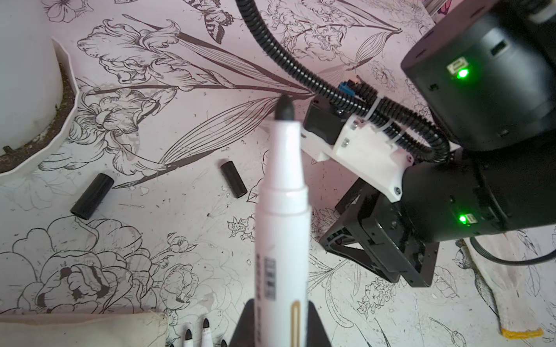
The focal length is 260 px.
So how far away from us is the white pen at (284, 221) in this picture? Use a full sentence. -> The white pen at (284, 221) has a depth from the camera of 58 mm.
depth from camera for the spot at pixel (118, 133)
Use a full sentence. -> The depth of the spot at pixel (118, 133) is 243 mm.
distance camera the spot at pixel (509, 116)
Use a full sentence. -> The range from the camera to the spot at pixel (509, 116) is 124 mm.
